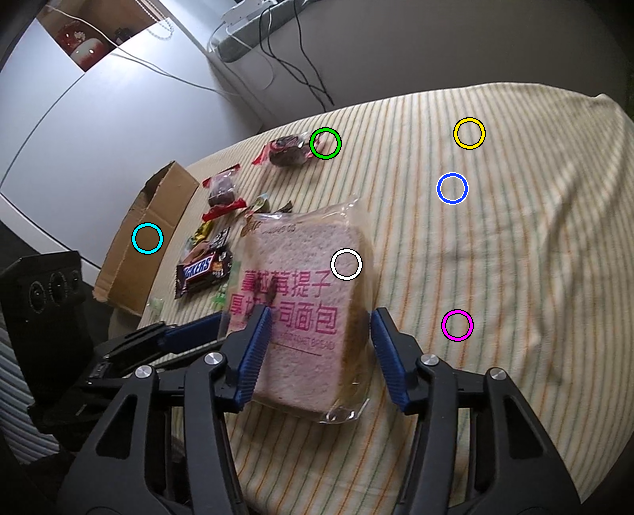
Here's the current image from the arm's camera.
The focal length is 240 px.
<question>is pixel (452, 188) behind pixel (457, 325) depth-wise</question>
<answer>yes</answer>
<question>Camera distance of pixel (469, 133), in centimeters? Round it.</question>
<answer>16 centimeters</answer>
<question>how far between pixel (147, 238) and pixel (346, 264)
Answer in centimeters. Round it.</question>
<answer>32 centimeters</answer>
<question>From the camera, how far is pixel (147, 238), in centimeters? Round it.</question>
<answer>29 centimeters</answer>
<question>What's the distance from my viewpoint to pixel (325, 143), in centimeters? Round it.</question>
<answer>25 centimeters</answer>
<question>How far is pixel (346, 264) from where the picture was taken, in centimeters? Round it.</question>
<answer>11 centimeters</answer>
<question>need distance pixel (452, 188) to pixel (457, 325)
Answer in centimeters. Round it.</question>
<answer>9 centimeters</answer>
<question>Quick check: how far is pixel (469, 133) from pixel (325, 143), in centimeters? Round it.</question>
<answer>15 centimeters</answer>
